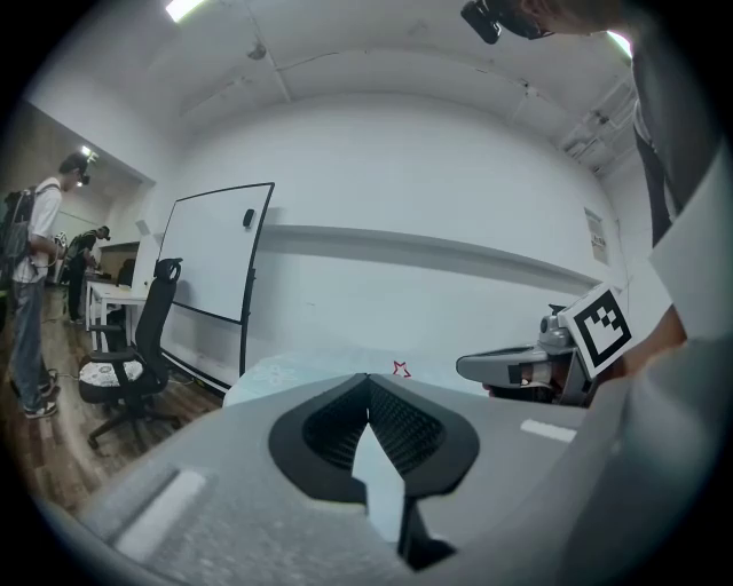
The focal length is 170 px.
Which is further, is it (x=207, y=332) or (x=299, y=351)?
(x=207, y=332)

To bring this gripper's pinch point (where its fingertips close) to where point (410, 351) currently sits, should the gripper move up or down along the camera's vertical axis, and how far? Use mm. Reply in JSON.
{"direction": "down", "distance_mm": 361}

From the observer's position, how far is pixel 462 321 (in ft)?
3.658

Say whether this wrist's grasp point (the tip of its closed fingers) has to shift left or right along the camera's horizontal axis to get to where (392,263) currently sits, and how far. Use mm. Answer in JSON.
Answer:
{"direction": "right", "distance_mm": 161}

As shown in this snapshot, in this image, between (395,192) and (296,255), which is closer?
(395,192)

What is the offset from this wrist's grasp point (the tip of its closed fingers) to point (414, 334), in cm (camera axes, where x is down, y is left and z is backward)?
(24.4, -30.4, -101.4)

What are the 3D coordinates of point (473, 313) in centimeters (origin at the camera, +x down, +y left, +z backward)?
(15.9, -75.4, -111.5)

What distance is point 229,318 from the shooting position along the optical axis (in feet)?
2.890

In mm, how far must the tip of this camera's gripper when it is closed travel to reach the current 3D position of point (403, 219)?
1077

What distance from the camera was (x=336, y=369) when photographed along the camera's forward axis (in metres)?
0.703

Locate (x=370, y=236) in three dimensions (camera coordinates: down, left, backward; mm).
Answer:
(-370, -19, -1138)

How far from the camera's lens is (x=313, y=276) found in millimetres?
1194

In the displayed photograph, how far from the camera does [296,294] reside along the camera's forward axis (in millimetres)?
1188

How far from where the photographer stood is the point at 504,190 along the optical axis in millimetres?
1018

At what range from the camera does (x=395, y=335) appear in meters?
1.129

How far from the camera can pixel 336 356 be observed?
0.861 m

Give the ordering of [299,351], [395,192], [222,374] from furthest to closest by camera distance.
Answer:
[222,374] > [395,192] > [299,351]

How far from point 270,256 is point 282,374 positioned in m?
0.980

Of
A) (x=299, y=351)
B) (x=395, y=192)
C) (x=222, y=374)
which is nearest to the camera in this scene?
(x=299, y=351)

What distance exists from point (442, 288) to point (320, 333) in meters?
0.903

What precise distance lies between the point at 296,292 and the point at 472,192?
145.9cm

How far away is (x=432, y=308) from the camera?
1134 mm

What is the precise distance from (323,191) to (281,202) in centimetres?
32.6

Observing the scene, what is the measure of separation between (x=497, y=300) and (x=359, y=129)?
5.795 feet

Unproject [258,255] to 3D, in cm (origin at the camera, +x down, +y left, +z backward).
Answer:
(-28.0, 87.3, -123.4)

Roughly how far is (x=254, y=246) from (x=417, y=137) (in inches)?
57.76

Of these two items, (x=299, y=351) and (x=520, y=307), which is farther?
(x=520, y=307)
